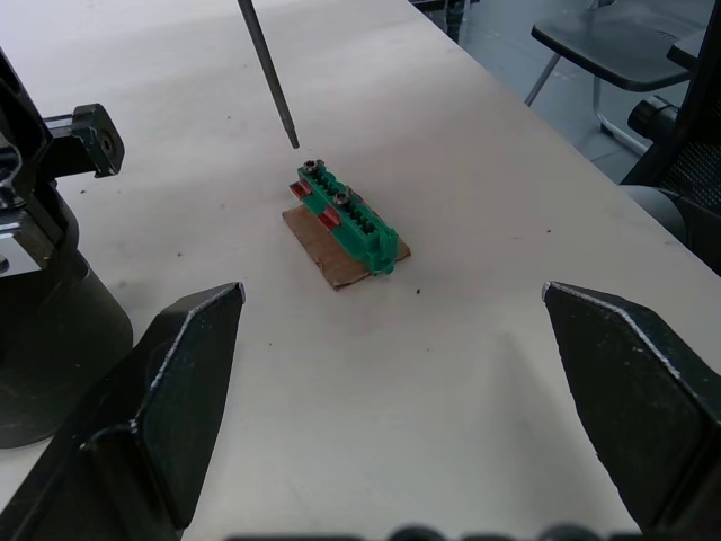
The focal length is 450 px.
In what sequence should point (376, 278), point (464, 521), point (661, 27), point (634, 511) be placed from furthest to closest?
point (661, 27) > point (376, 278) > point (464, 521) > point (634, 511)

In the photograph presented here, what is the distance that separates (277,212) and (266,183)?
0.018m

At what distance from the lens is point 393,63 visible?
0.760ft

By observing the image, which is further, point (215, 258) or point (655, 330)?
point (215, 258)

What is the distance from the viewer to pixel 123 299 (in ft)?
0.452

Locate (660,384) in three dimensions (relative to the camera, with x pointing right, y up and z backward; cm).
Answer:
(4.4, -1.7, -6.4)

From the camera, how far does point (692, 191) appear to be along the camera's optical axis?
1.520 feet

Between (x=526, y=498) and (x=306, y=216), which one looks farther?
(x=306, y=216)

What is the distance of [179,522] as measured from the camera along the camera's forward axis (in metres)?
0.064

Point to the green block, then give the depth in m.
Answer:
[346, 213], 0.135 m

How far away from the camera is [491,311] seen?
12.5 cm

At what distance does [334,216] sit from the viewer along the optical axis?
0.138 meters

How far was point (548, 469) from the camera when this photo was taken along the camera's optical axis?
0.319ft

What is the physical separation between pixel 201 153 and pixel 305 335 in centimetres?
10.4

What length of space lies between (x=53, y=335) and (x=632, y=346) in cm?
11.1

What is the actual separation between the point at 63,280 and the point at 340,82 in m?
0.169

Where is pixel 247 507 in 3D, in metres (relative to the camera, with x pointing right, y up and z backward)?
(-0.025, -0.052, -0.097)

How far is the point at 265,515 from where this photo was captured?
3.76 inches
